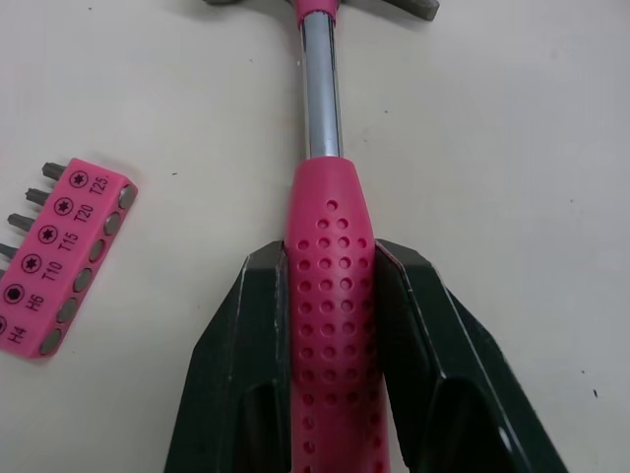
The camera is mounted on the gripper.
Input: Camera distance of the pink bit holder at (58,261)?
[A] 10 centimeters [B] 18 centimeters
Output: A
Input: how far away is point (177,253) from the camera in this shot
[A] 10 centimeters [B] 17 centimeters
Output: A
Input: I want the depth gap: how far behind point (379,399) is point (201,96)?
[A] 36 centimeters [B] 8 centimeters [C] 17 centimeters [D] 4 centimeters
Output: D
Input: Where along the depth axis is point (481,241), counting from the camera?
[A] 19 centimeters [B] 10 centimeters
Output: B
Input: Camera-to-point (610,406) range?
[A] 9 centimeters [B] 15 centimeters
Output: A
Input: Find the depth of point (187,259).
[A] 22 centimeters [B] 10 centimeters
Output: B
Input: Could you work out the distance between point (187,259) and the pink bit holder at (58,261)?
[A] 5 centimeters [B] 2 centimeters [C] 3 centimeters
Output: C
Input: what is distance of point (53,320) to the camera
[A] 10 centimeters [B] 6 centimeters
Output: A
